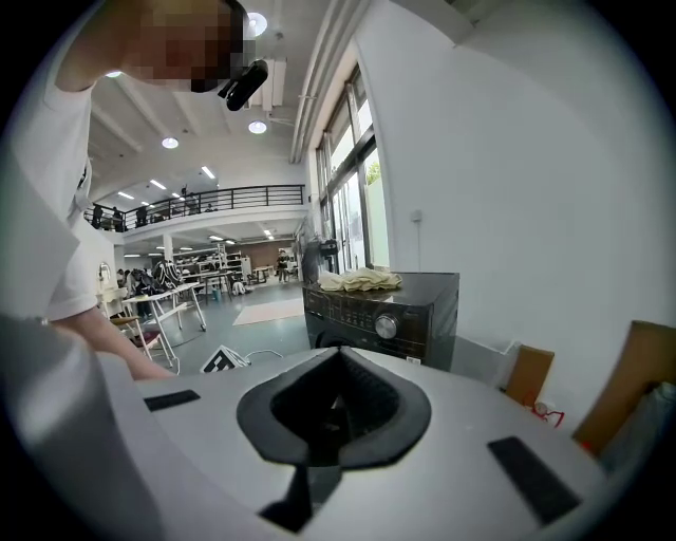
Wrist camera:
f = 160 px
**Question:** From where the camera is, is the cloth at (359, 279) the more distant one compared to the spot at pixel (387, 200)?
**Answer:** No

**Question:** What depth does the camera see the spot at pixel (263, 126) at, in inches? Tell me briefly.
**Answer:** The distance from the camera to the spot at pixel (263, 126) is 133.0 inches.

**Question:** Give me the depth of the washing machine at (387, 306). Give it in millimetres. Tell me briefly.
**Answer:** In camera coordinates, the washing machine at (387, 306) has a depth of 407 millimetres.

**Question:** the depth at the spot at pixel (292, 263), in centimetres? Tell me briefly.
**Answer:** The estimated depth of the spot at pixel (292, 263) from the camera is 605.0 centimetres.

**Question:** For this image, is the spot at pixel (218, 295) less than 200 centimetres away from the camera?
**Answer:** No

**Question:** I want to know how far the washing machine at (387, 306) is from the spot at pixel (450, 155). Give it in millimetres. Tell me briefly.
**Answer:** Going straight from the washing machine at (387, 306) to the spot at pixel (450, 155) covers 1054 millimetres.

